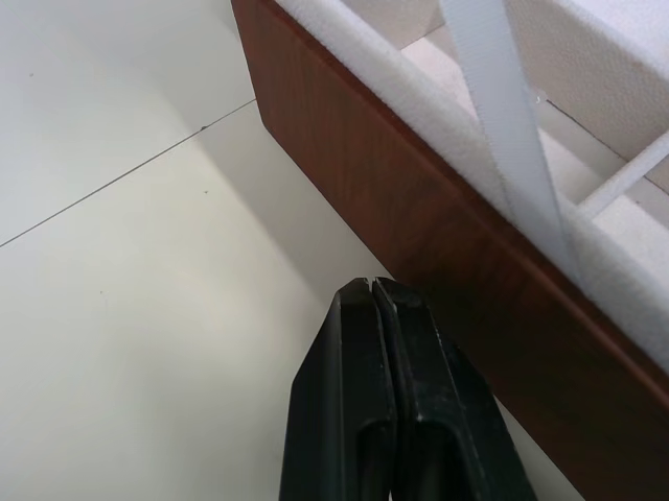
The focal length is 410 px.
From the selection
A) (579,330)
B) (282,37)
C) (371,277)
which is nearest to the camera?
(579,330)

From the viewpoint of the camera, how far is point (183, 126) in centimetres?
13.8

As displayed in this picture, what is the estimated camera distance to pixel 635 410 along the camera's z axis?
60 millimetres

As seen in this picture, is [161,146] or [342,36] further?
[161,146]

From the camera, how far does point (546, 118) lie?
13.2 cm

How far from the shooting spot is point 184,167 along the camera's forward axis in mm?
132

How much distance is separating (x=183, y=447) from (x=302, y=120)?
8.4 centimetres

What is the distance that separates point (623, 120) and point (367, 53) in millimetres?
91

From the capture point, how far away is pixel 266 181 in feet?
0.422

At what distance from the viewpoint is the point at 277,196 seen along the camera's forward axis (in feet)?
0.414

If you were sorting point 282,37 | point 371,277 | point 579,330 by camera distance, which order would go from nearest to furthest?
point 579,330 < point 282,37 < point 371,277

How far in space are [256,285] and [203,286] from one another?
15 mm

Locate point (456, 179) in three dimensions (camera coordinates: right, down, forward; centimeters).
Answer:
(2.0, -1.2, 6.8)

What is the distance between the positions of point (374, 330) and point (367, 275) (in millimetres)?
46

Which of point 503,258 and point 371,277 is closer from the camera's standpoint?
point 503,258

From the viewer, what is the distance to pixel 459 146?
0.210 feet

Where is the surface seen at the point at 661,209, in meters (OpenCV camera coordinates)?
(0.093, -0.012, 0.116)

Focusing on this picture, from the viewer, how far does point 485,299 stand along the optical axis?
2.94 inches

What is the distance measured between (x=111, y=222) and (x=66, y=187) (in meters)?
0.022

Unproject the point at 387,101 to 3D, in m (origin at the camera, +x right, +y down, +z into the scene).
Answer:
(0.010, -0.026, 0.073)

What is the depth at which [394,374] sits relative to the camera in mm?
62

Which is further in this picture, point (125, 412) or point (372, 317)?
point (125, 412)

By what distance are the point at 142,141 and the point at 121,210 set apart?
0.086 ft
